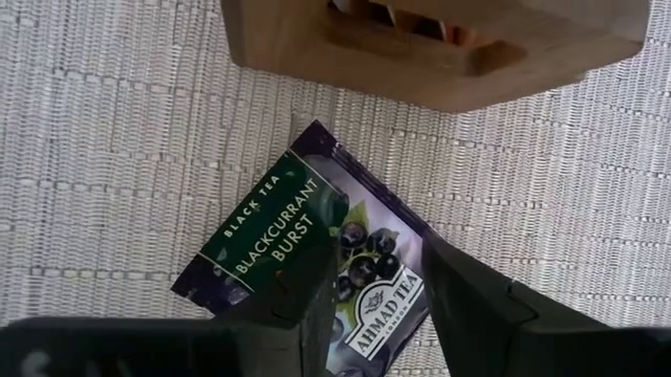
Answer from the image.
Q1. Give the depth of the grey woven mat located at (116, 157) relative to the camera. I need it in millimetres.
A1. 99mm

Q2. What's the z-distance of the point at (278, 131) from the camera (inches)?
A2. 4.4in

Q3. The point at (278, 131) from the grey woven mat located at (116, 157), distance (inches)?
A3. 1.9in

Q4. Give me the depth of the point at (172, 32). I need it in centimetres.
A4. 10.1cm

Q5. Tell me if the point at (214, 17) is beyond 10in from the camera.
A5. no

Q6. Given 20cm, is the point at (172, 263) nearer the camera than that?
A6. yes

